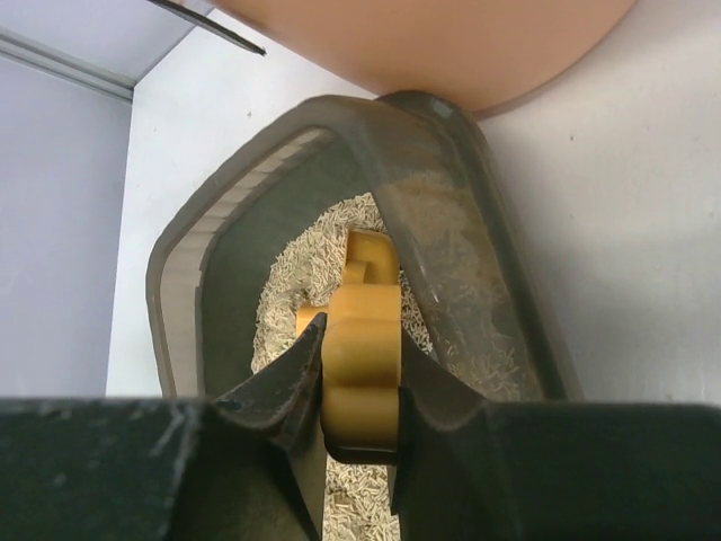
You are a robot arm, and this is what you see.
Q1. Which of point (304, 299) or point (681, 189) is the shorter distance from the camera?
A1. point (681, 189)

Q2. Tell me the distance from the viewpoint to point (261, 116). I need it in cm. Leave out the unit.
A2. 43.3

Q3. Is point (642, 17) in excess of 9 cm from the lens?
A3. Yes

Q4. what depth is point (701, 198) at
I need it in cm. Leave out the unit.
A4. 18.7

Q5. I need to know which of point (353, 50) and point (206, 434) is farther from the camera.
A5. point (353, 50)

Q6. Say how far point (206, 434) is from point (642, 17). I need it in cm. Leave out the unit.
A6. 26.7

